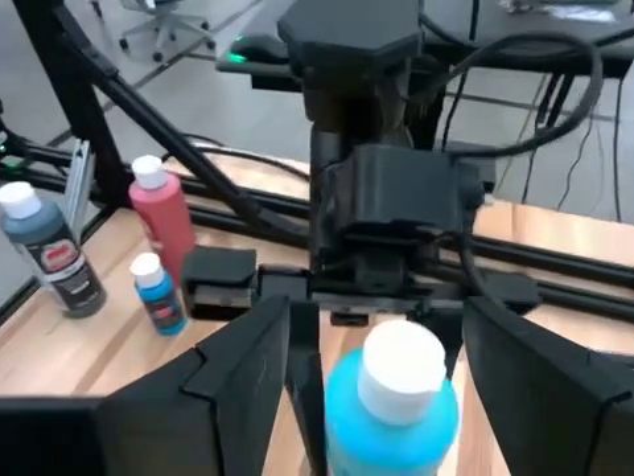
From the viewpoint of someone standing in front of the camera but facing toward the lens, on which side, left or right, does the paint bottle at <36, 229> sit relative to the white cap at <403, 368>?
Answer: right
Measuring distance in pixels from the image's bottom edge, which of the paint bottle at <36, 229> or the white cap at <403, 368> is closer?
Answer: the white cap
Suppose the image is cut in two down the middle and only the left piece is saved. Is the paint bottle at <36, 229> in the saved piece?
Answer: yes
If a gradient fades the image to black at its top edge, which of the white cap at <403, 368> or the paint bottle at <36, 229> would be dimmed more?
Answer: the paint bottle
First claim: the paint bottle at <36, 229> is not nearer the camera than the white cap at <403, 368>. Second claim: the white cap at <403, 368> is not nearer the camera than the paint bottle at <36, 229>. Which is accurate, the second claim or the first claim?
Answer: the first claim
